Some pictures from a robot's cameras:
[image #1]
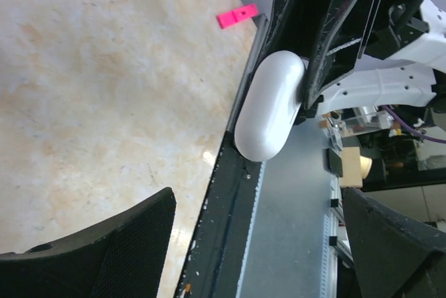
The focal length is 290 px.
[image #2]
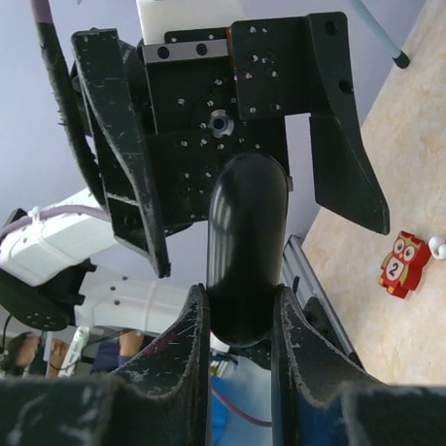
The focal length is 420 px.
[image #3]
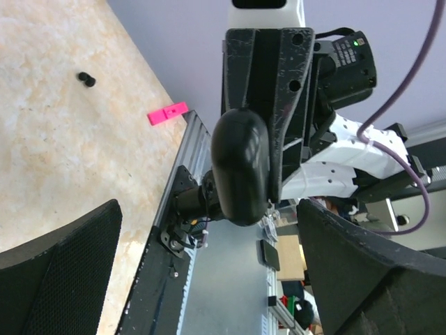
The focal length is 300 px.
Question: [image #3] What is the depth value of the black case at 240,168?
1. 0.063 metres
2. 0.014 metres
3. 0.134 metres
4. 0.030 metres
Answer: 3.

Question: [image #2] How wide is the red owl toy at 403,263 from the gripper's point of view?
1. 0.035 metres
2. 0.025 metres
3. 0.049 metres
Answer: 3.

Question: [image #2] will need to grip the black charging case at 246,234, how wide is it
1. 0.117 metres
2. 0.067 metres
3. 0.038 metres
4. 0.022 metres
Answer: 4.

